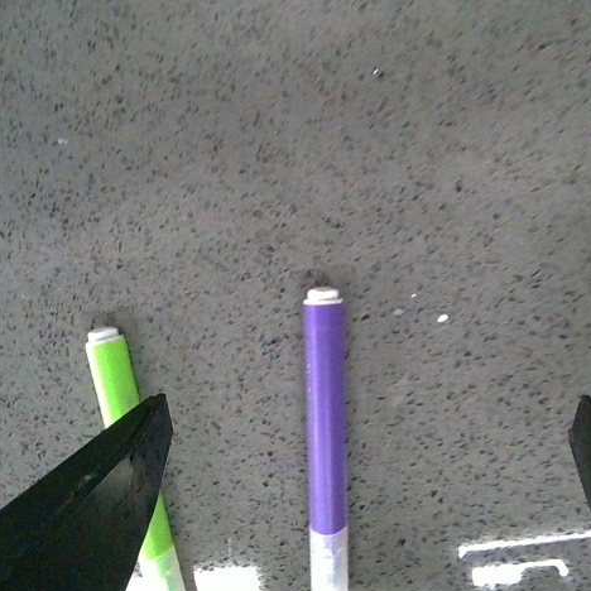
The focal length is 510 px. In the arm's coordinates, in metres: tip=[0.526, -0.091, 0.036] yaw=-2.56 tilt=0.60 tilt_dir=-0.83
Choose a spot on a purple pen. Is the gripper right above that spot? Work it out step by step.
Purple pen: at (325, 322)
Going straight down, the gripper lands at: (366, 380)
Error right in the image ≈ -0.016 m
Error up in the image ≈ 0.023 m
Image right, in the arm's axes = (cos(yaw), sin(yaw)) = (cos(-2.56), sin(-2.56)) = (-0.836, -0.549)
Image up, in the arm's axes = (-sin(yaw), cos(yaw)) = (0.549, -0.836)
Move = error right × image right + error up × image up = -0.016 × (-0.836, -0.549) + 0.023 × (0.549, -0.836) = (0.026, -0.010) m
Goal = tip + move = (0.526, -0.091) + (0.026, -0.010) = (0.552, -0.101) m
Length of the move = √(0.026² + (-0.010)²) = 0.028 m
Lined up (within 0.02 m)? 0.028 ≥ 0.02, so no
